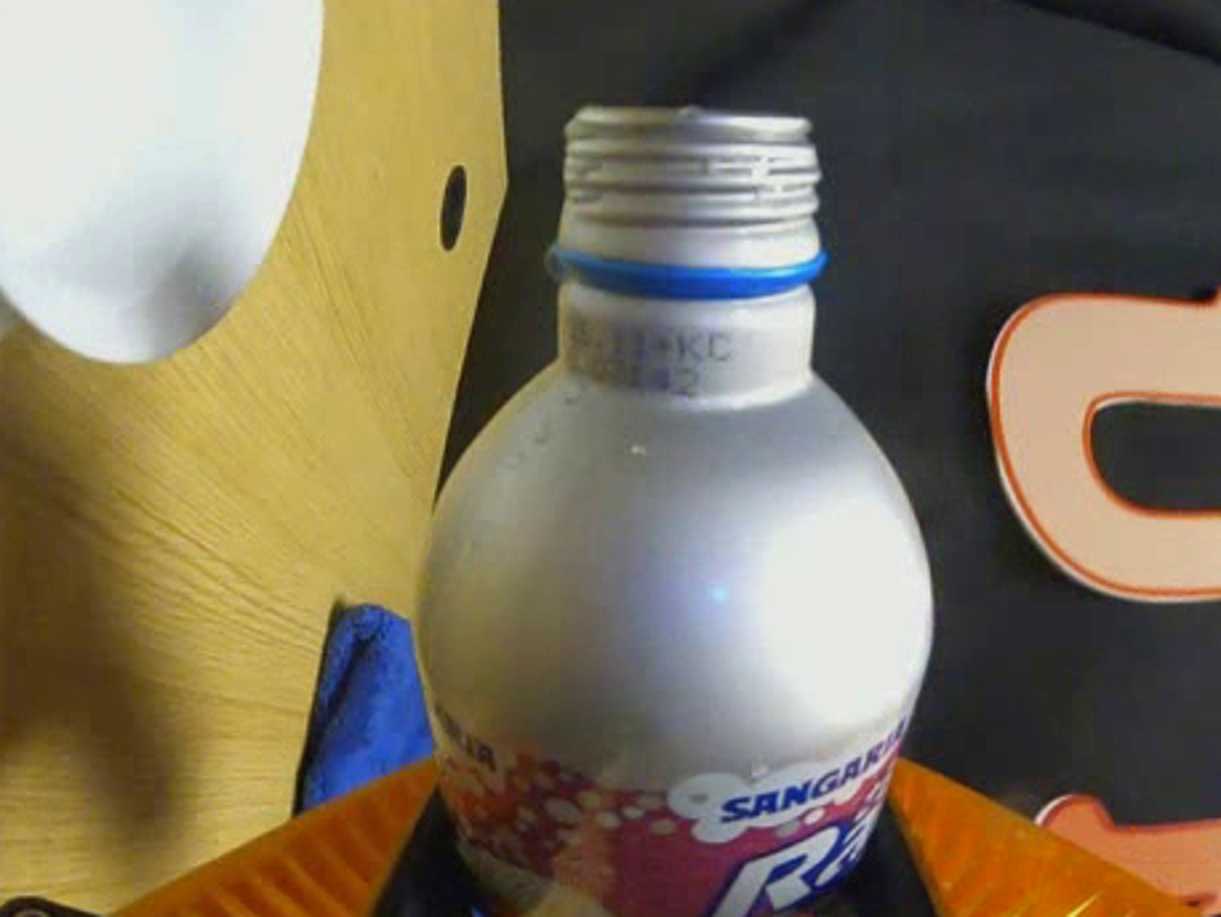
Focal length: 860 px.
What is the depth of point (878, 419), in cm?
54.4
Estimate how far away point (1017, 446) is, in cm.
53.6
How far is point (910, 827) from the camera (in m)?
0.105
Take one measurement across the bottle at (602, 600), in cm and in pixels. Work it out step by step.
Real size ~ 5.4 cm
Opposite edges: (420, 626), (927, 555)
Size in the image = sqrt((927 - 420)**2 + (626 - 555)**2) = 512 px
